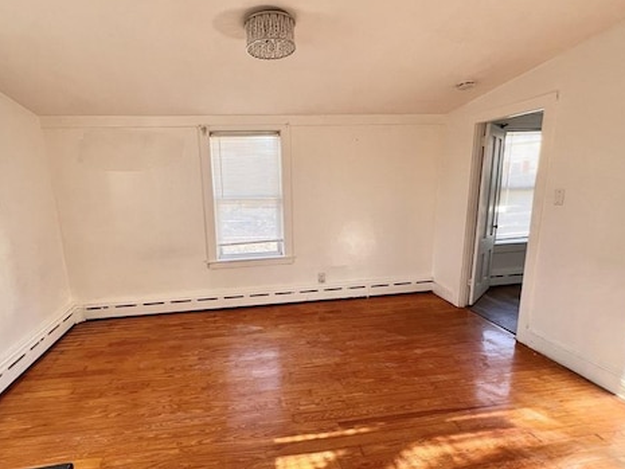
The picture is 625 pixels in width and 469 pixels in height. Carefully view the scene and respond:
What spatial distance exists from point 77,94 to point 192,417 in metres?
2.71

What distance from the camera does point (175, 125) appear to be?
134 inches

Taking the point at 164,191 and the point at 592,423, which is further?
the point at 164,191

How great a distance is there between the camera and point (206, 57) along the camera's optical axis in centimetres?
244

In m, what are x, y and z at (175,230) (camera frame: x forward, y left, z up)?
(3.55, 1.47, 0.04)

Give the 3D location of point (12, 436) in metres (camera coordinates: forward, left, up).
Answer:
(1.78, 1.75, -1.18)

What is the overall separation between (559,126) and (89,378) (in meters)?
3.93

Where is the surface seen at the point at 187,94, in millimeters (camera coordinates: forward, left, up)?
(2983, 1102, 1206)

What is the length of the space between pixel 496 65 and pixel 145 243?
11.5 feet

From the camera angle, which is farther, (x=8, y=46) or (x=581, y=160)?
(x=581, y=160)

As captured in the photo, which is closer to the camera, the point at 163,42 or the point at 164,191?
the point at 163,42

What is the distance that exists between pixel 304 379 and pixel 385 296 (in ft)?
6.72

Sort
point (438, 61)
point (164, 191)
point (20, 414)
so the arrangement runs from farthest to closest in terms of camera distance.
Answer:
point (164, 191) > point (438, 61) > point (20, 414)

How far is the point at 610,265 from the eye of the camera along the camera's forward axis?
2460 mm

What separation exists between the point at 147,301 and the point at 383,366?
8.25 ft

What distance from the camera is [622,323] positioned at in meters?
2.40

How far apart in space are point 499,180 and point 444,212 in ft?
1.99

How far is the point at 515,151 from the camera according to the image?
4579mm

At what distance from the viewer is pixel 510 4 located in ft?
7.17

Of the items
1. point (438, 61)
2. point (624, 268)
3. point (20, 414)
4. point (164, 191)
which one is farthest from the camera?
point (164, 191)

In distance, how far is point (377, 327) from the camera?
11.0 ft

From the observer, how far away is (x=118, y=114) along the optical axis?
10.6 ft

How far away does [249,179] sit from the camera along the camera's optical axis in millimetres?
3699
